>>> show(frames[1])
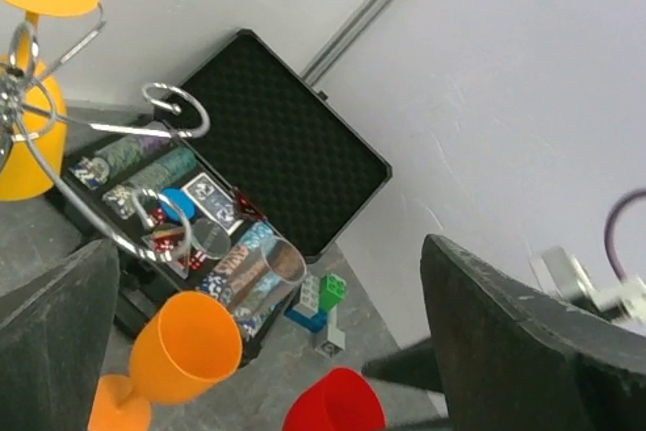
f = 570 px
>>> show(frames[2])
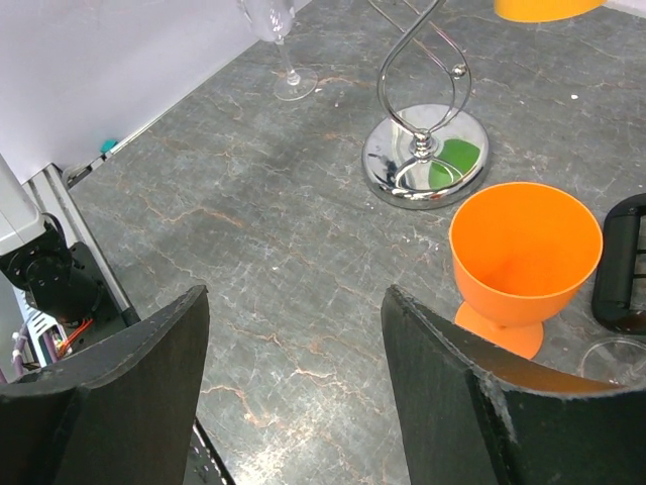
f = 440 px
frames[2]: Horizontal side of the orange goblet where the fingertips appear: left
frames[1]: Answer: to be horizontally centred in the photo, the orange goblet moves right.
